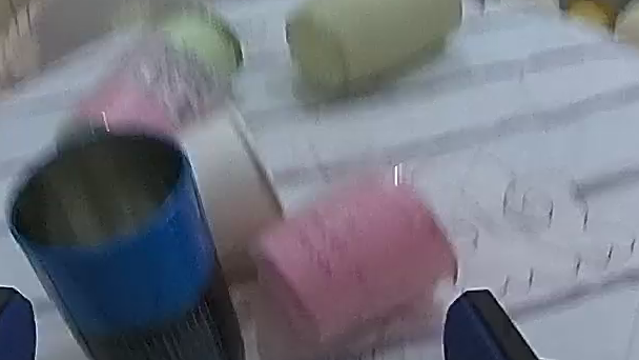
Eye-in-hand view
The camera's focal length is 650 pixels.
- To make the pink cup at x=362, y=253's bounding box enclose the white paper cup at x=239, y=200 as well, do you extend it on the right or left side?
- left
- Would moving the pink cup at x=362, y=253 leftward in the camera view bring it horizontally closer to the white paper cup at x=239, y=200?
- yes
